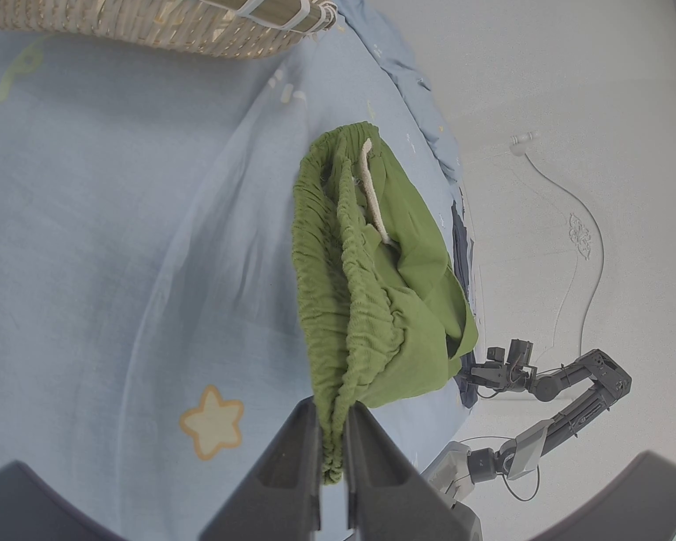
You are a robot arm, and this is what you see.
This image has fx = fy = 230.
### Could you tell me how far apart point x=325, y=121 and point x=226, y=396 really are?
Around 25.3 centimeters.

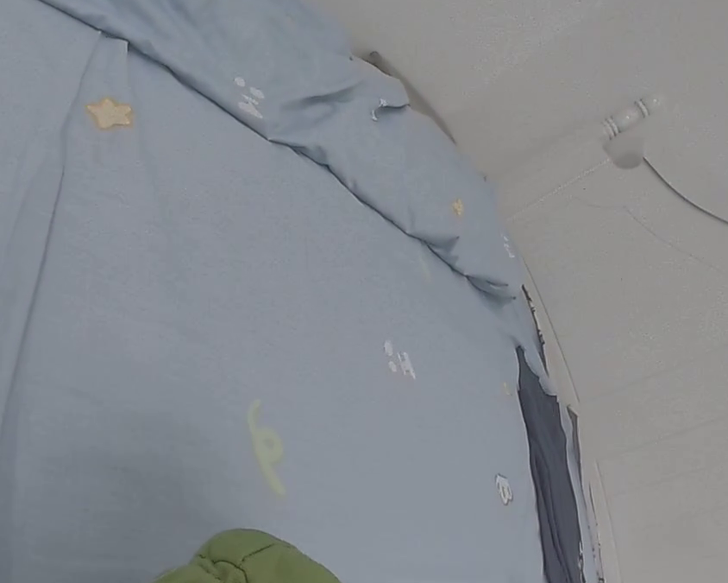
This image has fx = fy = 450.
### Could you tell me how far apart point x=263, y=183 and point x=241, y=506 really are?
Around 26.8 centimeters.

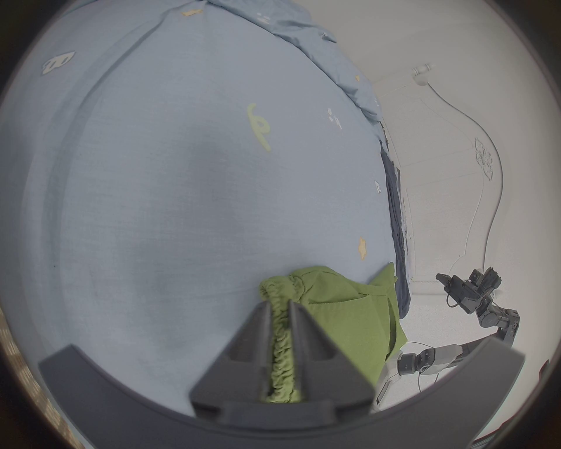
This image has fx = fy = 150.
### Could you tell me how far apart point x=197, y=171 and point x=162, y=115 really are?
Around 4.9 centimeters.

